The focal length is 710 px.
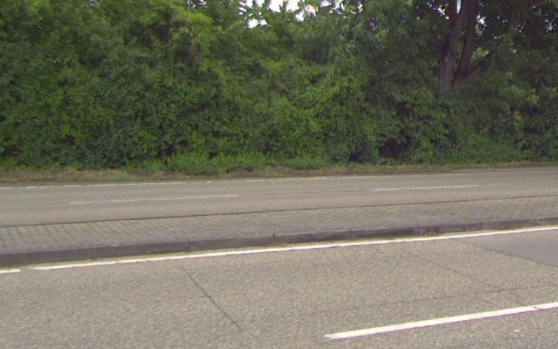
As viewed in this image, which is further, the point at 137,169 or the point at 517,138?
the point at 517,138

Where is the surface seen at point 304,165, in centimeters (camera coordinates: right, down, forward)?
(72, -23, 1921)

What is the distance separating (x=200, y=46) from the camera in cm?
1765

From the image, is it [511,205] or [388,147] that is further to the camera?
[388,147]

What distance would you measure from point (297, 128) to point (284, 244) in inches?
455

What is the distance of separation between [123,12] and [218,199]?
8609 mm

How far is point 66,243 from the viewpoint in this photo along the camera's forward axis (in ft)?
25.8

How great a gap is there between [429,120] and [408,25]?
291cm

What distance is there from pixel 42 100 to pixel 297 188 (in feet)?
21.4

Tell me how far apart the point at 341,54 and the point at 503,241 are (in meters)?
12.0

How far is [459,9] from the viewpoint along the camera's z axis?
2284 cm

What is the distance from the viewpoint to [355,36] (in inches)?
794

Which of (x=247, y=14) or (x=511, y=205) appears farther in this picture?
(x=247, y=14)

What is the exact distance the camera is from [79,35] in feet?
56.8

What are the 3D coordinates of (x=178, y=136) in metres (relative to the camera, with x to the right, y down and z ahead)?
(-2.51, -0.96, 19.07)

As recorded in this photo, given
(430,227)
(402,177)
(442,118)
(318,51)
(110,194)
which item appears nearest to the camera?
(430,227)

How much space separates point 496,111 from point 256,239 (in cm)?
1695

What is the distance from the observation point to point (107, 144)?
17639 millimetres

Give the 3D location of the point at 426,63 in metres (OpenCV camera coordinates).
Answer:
(5.12, -3.69, 24.16)

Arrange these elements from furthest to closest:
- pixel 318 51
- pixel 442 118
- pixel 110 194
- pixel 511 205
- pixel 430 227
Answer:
pixel 442 118 → pixel 318 51 → pixel 110 194 → pixel 511 205 → pixel 430 227

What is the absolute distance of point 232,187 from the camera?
14.6m

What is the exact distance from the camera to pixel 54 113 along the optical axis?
17141 millimetres

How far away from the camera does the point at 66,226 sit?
9.05 metres
